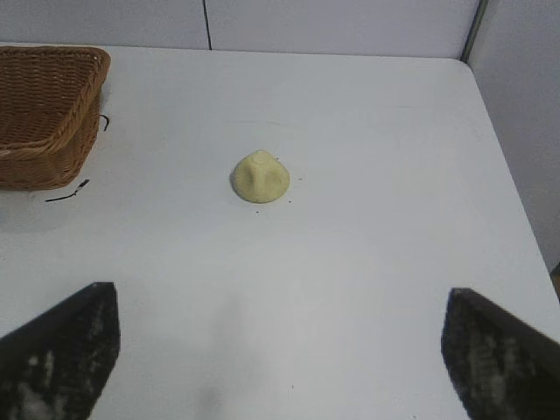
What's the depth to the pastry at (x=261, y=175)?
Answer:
45.8 cm
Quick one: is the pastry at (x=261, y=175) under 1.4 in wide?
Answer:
no
